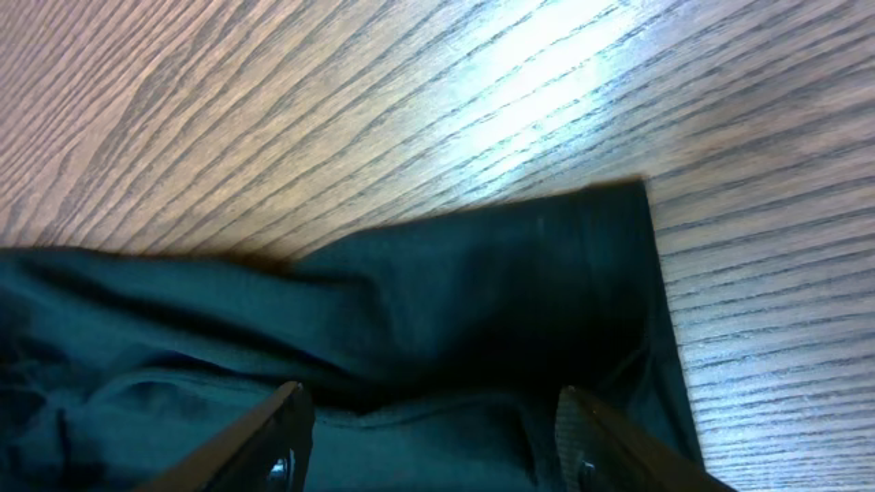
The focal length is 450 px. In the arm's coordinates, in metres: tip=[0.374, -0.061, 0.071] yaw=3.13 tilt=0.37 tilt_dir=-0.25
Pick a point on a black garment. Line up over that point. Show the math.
Black garment: at (466, 309)
Spot straight below the gripper: (508, 273)
Offset right in the image ≈ -0.015 m
Offset up in the image ≈ -0.018 m
Image right, in the arm's axes = (cos(yaw), sin(yaw)) = (cos(3.13), sin(3.13)) = (-1.000, 0.012)
Image up, in the arm's axes = (-sin(yaw), cos(yaw)) = (-0.012, -1.000)
Move = offset right × image right + offset up × image up = -0.015 × (-1.000, 0.012) + (-0.018) × (-0.012, -1.000) = (0.015, 0.018) m
Goal = tip + move = (0.374, -0.061) + (0.015, 0.018) = (0.389, -0.043) m
Distance to move = √(0.015² + 0.018²) = 0.023 m
Lined up before the move (within 0.02 m)? 0.023 ≥ 0.02, so no
